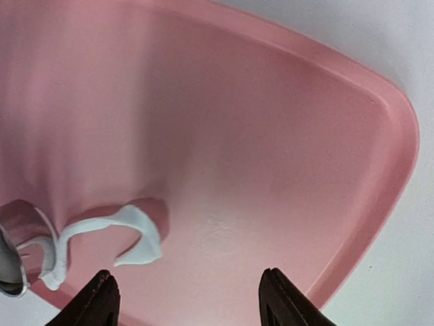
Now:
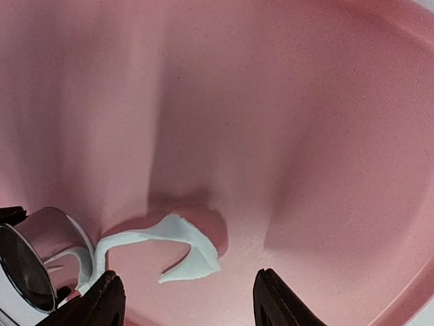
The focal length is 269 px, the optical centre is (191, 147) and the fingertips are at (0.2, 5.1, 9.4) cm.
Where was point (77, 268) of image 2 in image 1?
[41, 257]
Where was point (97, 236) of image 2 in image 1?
[61, 225]
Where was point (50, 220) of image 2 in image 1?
[20, 211]
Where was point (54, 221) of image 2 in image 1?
[24, 212]
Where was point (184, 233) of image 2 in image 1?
[137, 221]
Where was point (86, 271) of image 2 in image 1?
[49, 259]
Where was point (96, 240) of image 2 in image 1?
[59, 229]
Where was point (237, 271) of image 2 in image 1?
[178, 256]
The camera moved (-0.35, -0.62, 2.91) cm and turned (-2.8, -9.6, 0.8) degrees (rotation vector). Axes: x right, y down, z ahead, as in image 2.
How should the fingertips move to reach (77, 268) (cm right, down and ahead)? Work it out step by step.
In image 1: (41, 257)
Lens distortion: significant, but it mostly cancels in the depth
With the camera's turn undone = (41, 257) rotated by (2.8, 9.6, -0.8) degrees = (99, 236)
Shift in y = 236 − 268 = -32 px
Pixels from centre = 236 − 147 = 89 px
Depth = (focal length × move down − pixels from centre × move ahead) / shift = (269 × (-0.62) − 89 × 2.91) / (-32) = (-166.78 − 258.99) / (-32) = -425.77 / (-32) = 13.3 cm
Right of the camera ≈ -6.5 cm
Down from the camera ≈ 6.9 cm
Offset = (right, down, depth) − fingertips = (-6.5, 6.9, 13.3) − (0.2, 5.1, 9.4) = (-6.7, 1.8, 3.9) cm
Between the fingers? no
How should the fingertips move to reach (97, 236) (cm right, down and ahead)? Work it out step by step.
In image 1: (61, 225)
Lens distortion: too large to triangulate
Depth ≈ 14.3 cm
Right of the camera ≈ -5.4 cm
Down from the camera ≈ 5.2 cm
Offset = (right, down, depth) − fingertips = (-5.4, 5.2, 14.3) − (0.2, 5.1, 9.4) = (-5.6, 0.1, 4.9) cm
Between the fingers? no
